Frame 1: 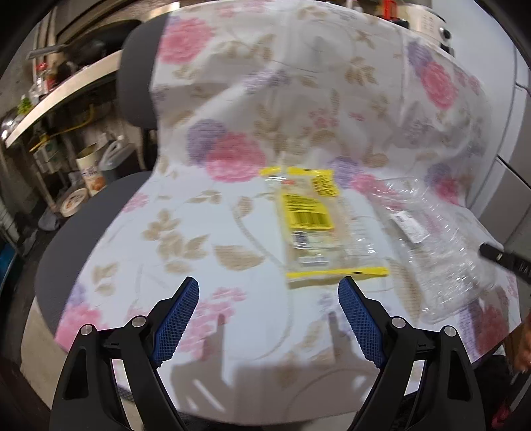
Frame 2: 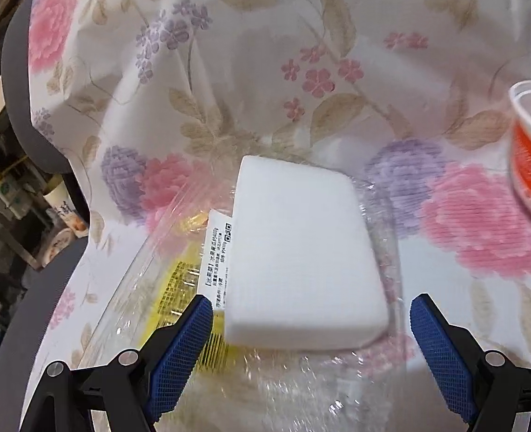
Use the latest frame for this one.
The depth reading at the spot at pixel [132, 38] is 17.1 cm.
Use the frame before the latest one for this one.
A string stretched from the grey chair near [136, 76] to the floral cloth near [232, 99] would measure 21.0 cm.
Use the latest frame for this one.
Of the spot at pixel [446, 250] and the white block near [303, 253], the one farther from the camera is the spot at pixel [446, 250].
